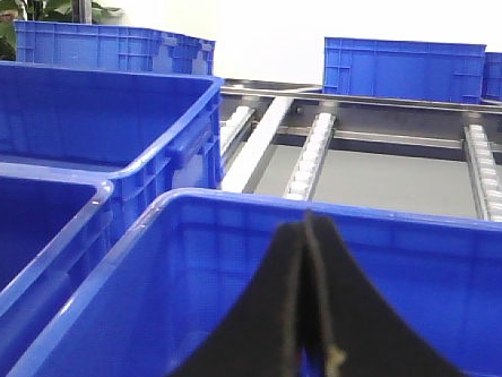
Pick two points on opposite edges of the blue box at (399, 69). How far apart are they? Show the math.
Real size: about 41.3 cm
Edge pixels: (325, 66), (482, 74)
Size in pixels = sqrt((482 - 325)^2 + (74 - 66)^2) = 157 px
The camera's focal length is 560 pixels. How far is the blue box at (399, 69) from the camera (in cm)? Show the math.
Depth = focal length * real size / size in pixels = 560 * 41.3 / 157 = 147.3 cm
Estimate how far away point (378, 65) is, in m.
1.499
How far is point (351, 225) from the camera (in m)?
0.489
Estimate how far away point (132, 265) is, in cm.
44.5
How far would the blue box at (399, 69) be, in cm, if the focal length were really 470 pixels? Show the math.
Depth = focal length * real size / size in pixels = 470 * 41.3 / 157 = 123.6 cm
